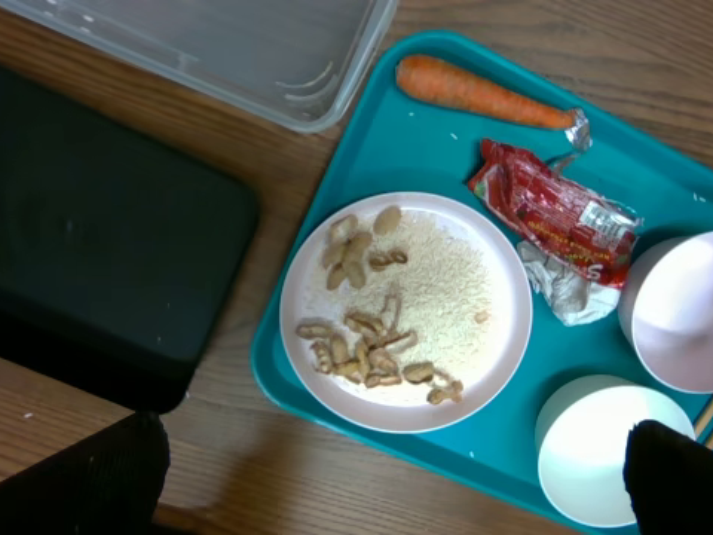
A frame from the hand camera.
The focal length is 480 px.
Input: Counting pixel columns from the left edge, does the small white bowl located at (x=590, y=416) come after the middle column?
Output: yes
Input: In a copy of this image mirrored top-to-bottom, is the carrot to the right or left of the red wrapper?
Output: left
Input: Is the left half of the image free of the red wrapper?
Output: yes
